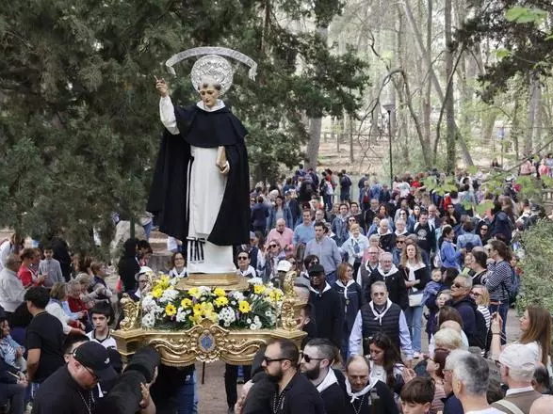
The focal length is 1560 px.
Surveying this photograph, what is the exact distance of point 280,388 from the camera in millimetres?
10403

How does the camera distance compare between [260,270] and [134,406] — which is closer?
[134,406]

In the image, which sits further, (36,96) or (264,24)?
(264,24)

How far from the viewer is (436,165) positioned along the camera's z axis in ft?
197

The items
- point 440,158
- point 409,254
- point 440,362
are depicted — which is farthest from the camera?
point 440,158

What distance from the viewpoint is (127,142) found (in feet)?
73.3

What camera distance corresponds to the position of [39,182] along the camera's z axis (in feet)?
61.9

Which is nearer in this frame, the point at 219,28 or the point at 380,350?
the point at 380,350

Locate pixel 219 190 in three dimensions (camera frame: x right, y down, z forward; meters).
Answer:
(-0.48, -0.14, 13.22)

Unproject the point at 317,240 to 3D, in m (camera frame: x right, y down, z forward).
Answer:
(0.63, 0.52, 24.18)

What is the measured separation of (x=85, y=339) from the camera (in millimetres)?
12393

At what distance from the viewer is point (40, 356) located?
1430cm

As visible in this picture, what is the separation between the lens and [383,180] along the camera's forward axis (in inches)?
2679

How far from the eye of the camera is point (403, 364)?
13.8m

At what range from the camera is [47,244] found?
83.1ft

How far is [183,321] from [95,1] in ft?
32.1

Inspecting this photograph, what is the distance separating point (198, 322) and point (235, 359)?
441 mm

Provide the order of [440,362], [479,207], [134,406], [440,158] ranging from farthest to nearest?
[440,158] > [479,207] > [440,362] > [134,406]

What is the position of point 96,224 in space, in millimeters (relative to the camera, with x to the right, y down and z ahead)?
(-2792, 270, 24134)

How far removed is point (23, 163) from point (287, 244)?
29.3 ft

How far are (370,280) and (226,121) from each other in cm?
769

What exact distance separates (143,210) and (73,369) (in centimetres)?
1344

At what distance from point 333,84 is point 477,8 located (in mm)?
6903
